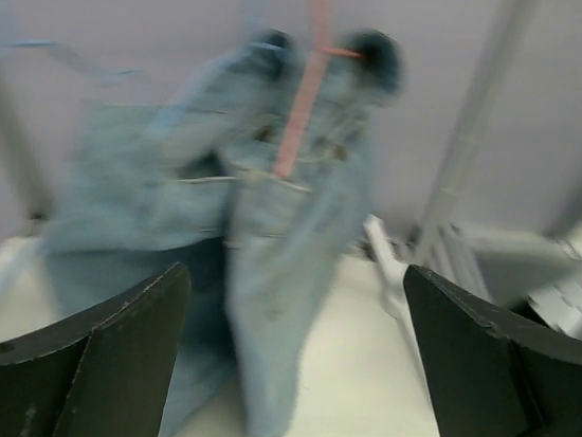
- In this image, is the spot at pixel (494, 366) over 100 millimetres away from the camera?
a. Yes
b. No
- b.
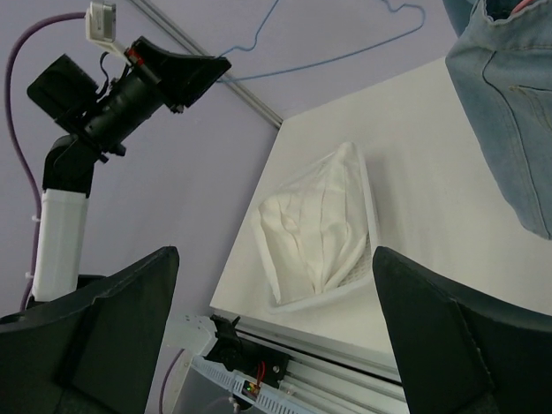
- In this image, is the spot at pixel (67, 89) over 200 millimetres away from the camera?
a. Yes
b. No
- a.
